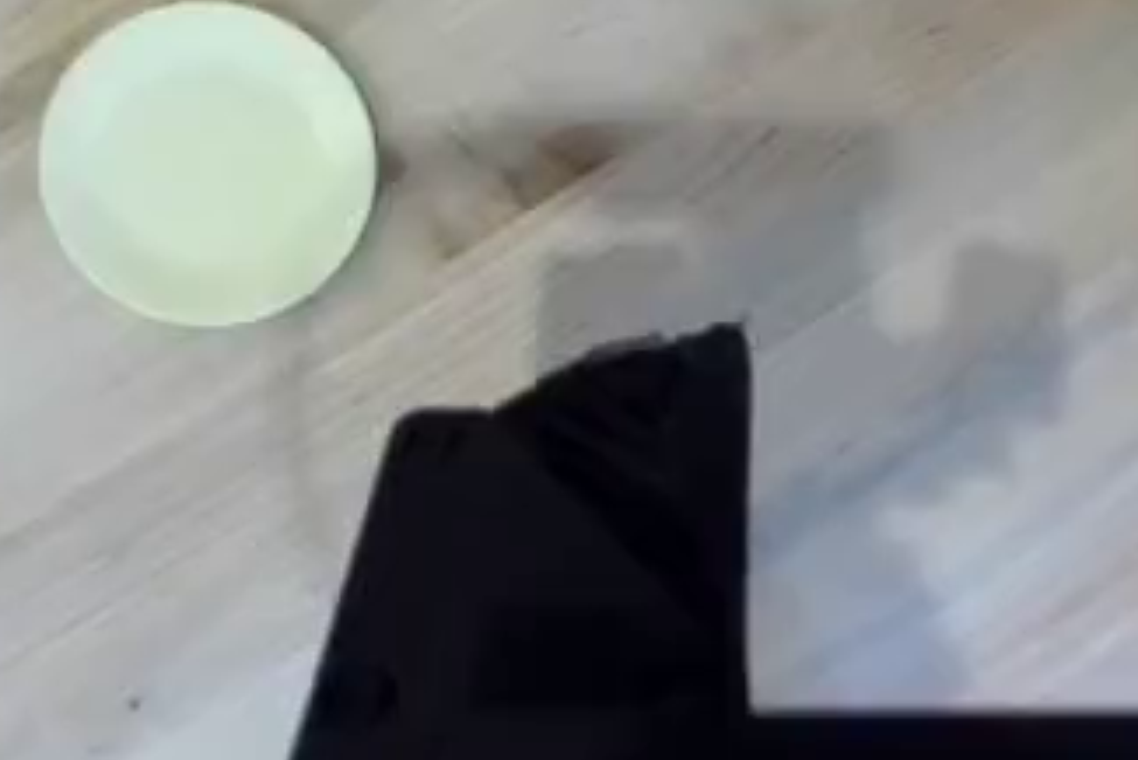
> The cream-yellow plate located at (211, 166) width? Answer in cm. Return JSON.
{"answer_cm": 11.7}
